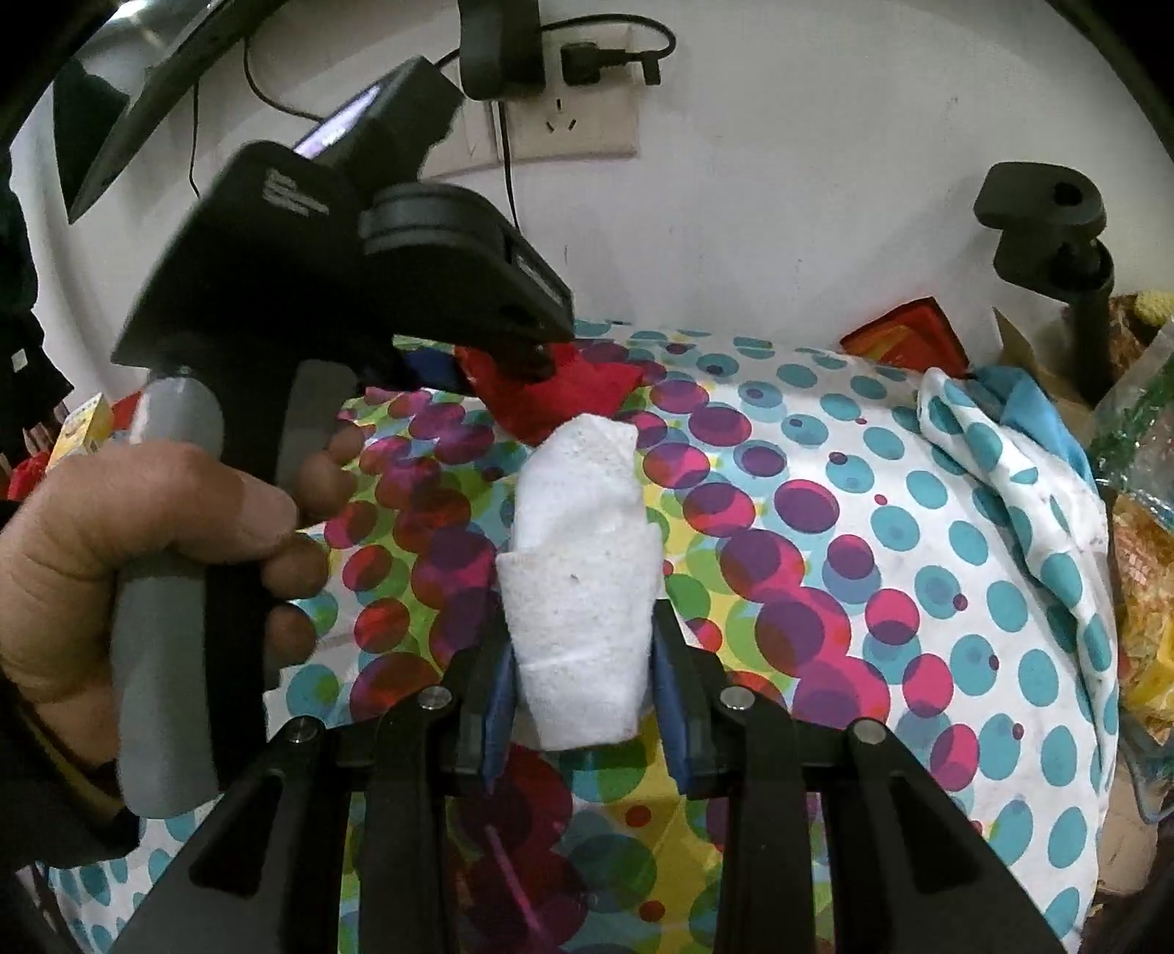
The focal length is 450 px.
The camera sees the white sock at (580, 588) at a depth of 10 cm.
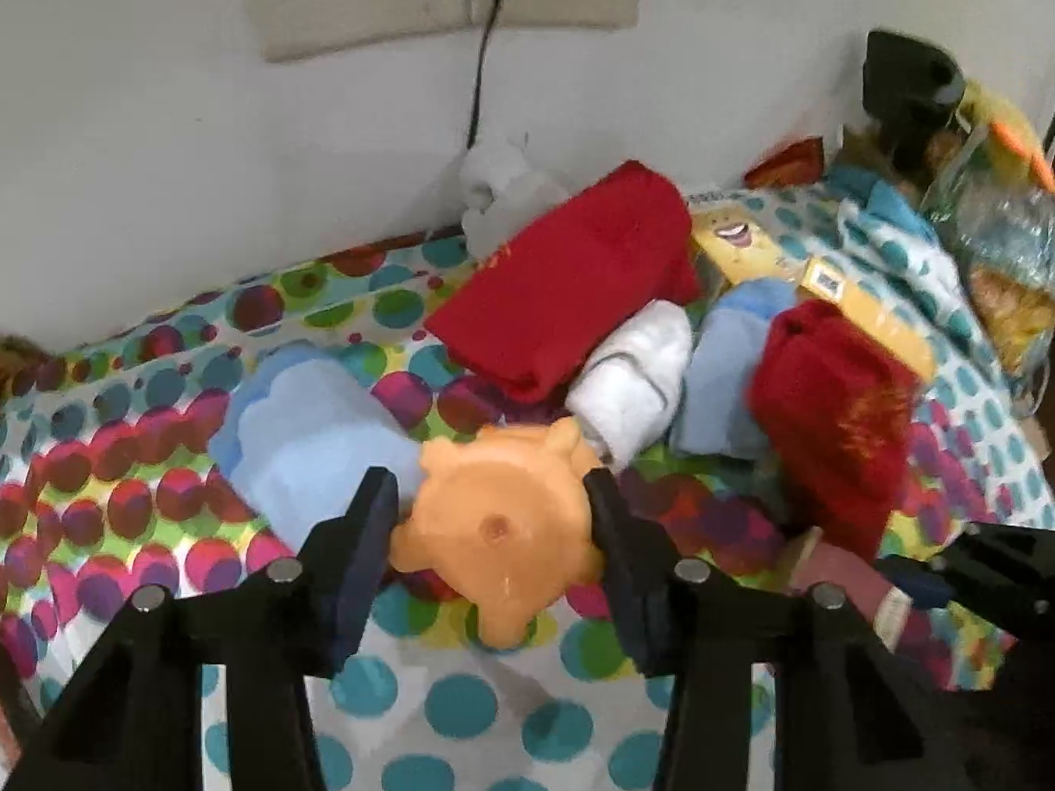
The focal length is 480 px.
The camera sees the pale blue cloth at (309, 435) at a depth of 15 cm.
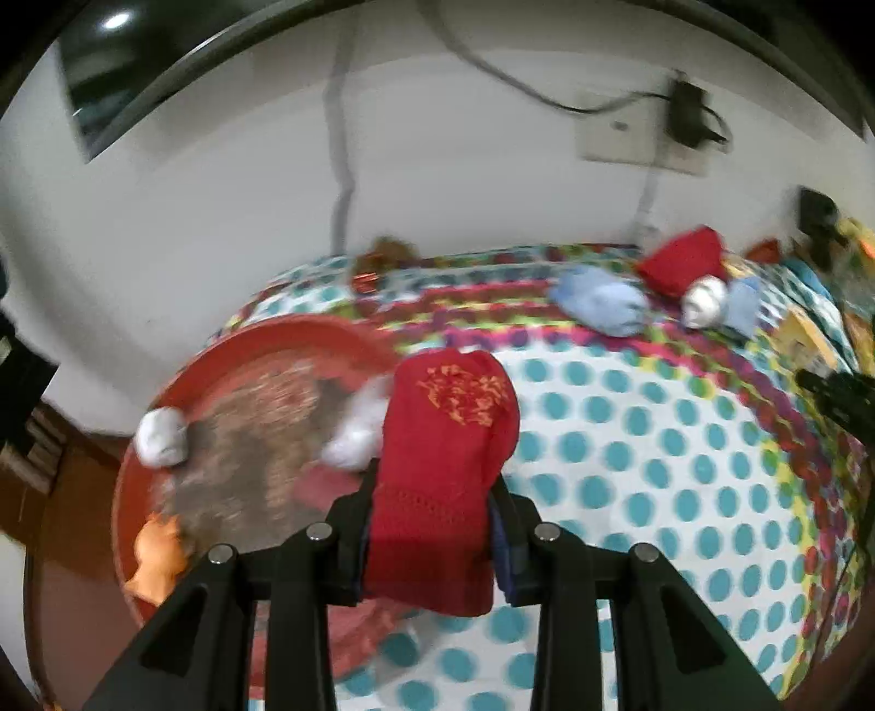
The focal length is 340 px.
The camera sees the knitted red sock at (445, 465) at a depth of 10 cm.
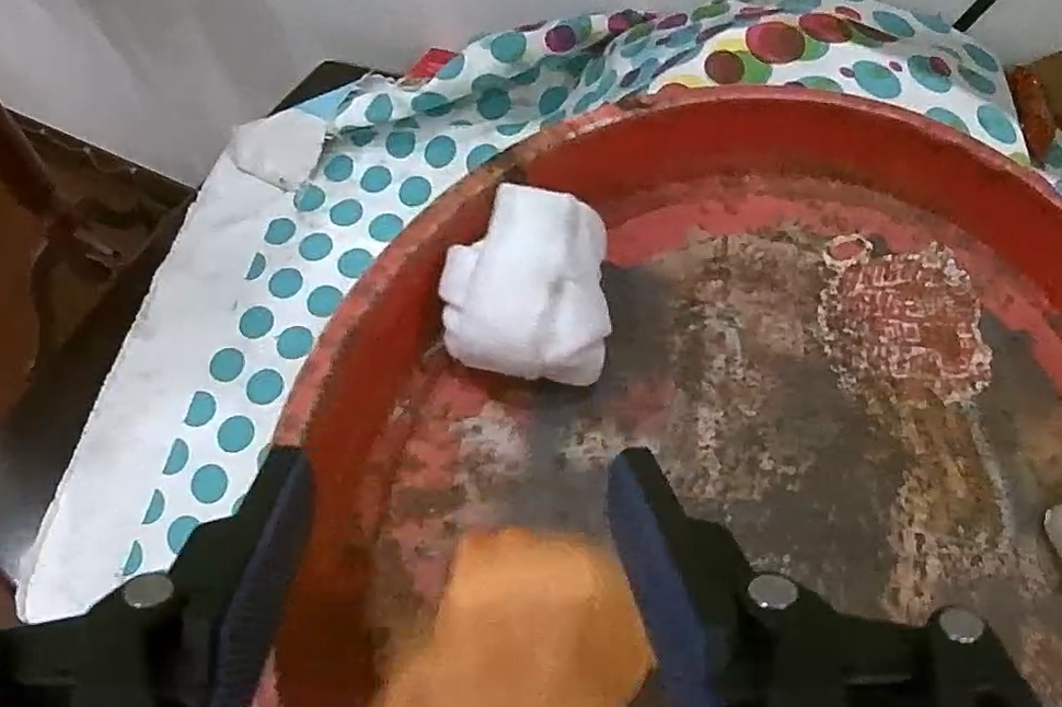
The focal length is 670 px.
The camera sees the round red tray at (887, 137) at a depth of 22 cm.
